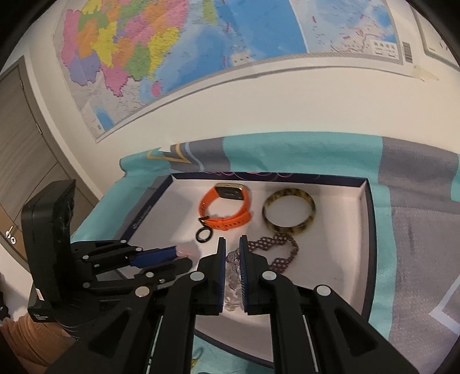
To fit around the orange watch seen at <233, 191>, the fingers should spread 2.6 in.
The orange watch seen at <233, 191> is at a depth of 8.8 in.
